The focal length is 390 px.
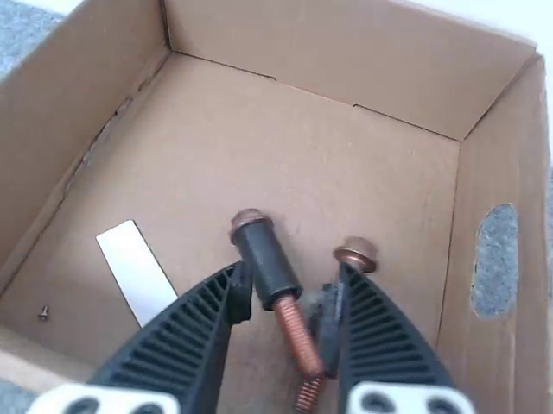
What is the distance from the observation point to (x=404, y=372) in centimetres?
8.3

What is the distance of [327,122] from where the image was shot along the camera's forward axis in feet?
0.73

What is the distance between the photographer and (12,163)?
149 millimetres

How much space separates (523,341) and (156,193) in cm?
15.9

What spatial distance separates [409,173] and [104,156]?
0.518 feet

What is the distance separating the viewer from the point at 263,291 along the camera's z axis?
154 mm

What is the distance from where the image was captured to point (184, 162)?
197 mm

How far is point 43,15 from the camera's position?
228mm

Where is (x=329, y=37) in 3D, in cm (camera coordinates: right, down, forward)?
(2.3, -8.9, 20.5)

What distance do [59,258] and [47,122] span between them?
0.06m

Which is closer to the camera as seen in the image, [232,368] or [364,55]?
[232,368]

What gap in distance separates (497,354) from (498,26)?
143mm

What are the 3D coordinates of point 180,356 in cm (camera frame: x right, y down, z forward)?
(-2.4, 3.4, 8.8)

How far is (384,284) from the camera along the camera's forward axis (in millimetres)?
182

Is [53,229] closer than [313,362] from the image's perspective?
No

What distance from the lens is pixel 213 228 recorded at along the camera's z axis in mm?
183

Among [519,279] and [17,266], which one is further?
[17,266]
